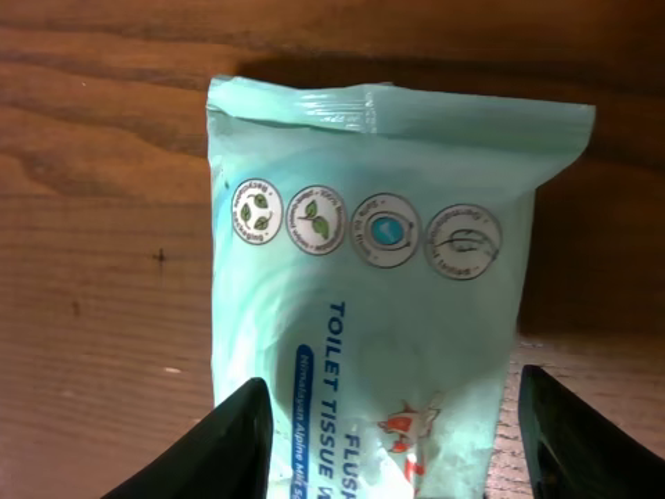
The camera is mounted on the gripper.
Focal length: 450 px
Calculate the tool-frame translation, excluding approach, that aligns the gripper with the half-hidden mint packet. I need it in mm. Leave out the unit. Use signs: + is right and down.
Answer: (-1, -46)
Along the approach direction, how far must the gripper still advance to reach the half-hidden mint packet? I need it in mm. Leave out the unit.
Answer: 15
